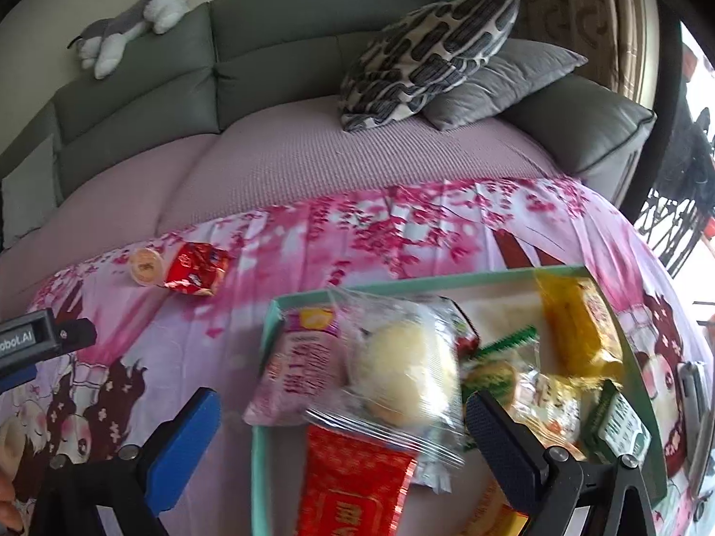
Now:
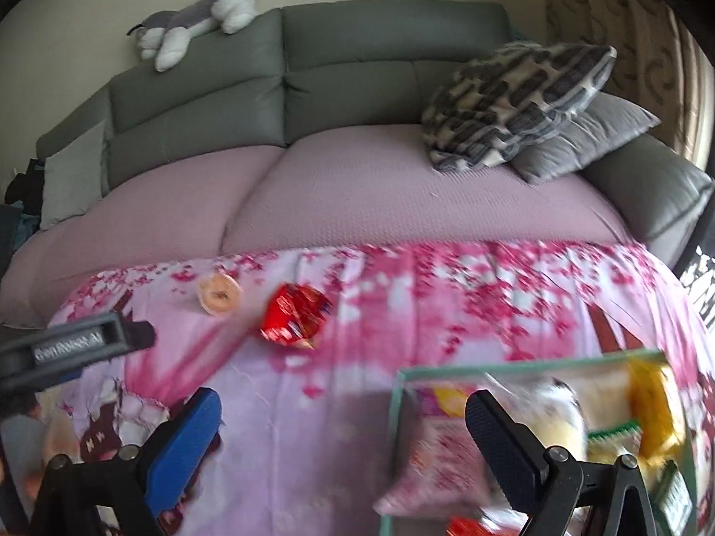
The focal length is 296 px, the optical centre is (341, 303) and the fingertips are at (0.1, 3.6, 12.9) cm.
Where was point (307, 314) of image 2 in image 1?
[203, 265]
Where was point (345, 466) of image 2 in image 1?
[234, 391]
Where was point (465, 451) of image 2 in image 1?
[315, 358]
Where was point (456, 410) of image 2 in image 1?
[314, 324]
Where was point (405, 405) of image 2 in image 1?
[278, 329]
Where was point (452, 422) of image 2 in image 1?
[307, 334]
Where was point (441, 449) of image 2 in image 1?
[293, 357]
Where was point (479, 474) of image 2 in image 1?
[332, 380]
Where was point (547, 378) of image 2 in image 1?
[433, 297]
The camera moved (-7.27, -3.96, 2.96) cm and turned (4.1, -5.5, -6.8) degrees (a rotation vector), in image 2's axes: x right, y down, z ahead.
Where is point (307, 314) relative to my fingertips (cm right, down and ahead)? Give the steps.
Match in image 1: (203, 265)
Lens distortion: too large to triangulate
Estimated depth ≈ 23.6 cm
Right of the camera = (x - centre x) × depth / focal length = (307 - 341) × 23.6 / 296 = -2.7 cm
Down from the camera = (y - centre y) × depth / focal length = (314 - 303) × 23.6 / 296 = 0.9 cm
Offset = (right, down, depth) - fingertips = (-2.7, 0.9, 23.6) - (0.1, 3.6, 12.9) = (-2.8, -2.7, 10.7) cm
Would the fingertips close on that exact spot? no
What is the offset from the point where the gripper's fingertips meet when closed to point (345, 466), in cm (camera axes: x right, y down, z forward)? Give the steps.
Match in image 1: (234, 391)
Lens distortion: too large to triangulate
Estimated depth ≈ 18.6 cm
Right of the camera ≈ 0.3 cm
Down from the camera ≈ 11.5 cm
Offset = (right, down, depth) - fingertips = (0.3, 11.5, 18.6) - (0.1, 3.6, 12.9) = (0.2, 7.9, 5.7) cm
Would the fingertips close on that exact spot? no
